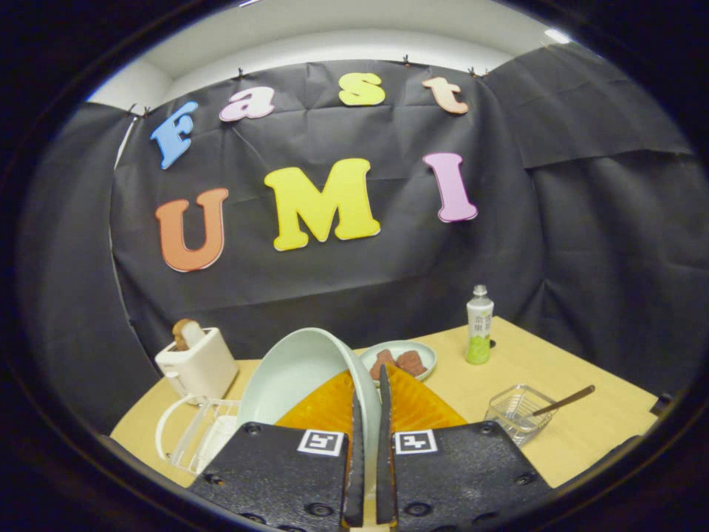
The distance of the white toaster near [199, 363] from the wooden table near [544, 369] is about 74.8 centimeters.
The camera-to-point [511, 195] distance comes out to 75.9 centimeters.
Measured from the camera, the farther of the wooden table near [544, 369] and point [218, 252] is point [218, 252].
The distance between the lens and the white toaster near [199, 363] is 38.6 centimeters.
